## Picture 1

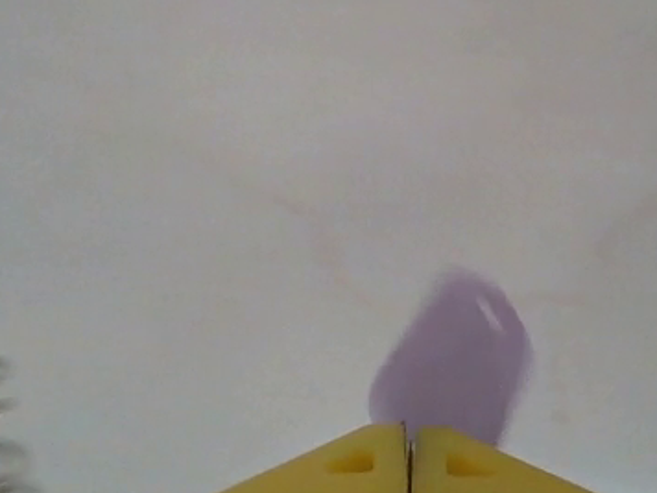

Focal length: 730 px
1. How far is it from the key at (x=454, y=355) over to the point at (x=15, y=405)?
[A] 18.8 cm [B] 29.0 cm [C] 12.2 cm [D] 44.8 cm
[A]
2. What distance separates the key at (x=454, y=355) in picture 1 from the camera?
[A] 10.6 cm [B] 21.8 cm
[B]
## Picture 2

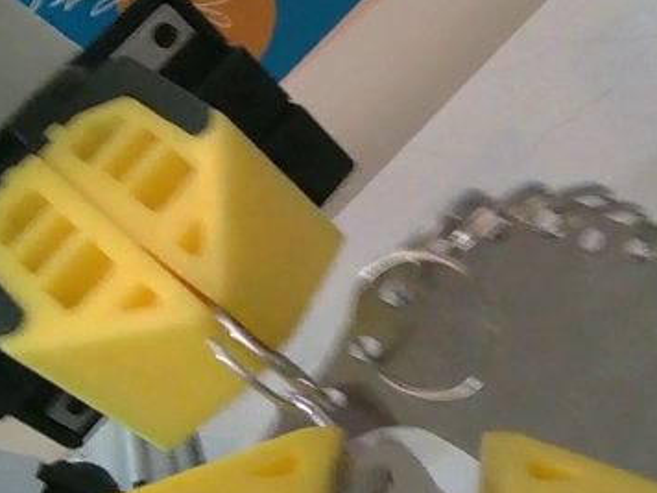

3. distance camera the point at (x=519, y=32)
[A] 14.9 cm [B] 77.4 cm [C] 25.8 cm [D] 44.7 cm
[B]
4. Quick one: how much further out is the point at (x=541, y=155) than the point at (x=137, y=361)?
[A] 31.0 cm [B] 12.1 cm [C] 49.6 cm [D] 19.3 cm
[C]
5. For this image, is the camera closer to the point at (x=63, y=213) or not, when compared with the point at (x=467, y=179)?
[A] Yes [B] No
[A]
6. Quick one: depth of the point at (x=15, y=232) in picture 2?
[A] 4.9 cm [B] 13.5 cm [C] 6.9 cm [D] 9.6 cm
[B]
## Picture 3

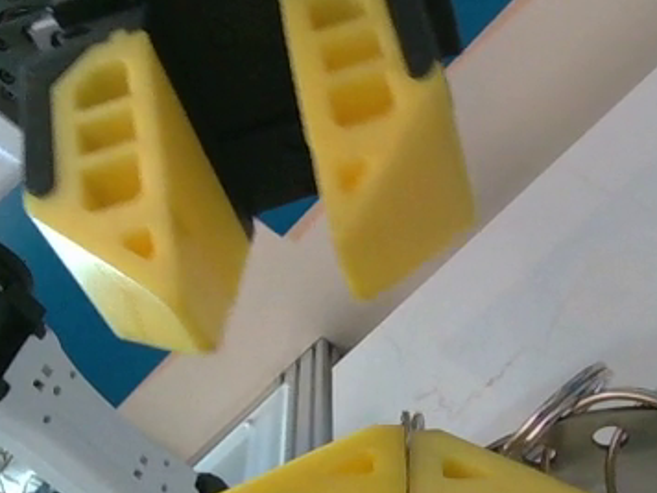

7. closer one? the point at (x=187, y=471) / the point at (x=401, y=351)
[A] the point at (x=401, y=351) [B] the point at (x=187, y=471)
[B]
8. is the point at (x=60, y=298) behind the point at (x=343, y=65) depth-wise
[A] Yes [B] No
[A]
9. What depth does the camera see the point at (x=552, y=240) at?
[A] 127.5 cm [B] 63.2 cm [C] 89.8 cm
[B]
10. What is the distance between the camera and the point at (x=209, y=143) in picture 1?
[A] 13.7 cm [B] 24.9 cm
[B]
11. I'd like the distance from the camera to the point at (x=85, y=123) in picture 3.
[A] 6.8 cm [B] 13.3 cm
[B]
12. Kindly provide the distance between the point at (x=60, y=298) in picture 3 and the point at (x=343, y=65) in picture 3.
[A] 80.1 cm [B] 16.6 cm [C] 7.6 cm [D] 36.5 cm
[A]
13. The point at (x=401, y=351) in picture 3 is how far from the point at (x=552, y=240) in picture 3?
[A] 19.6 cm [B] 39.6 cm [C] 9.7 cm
[A]
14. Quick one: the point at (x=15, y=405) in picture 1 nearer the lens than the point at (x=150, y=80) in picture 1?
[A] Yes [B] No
[B]
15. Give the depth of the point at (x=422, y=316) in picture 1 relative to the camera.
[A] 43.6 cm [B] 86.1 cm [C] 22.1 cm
[C]
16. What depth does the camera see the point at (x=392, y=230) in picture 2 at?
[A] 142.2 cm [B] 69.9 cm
[B]
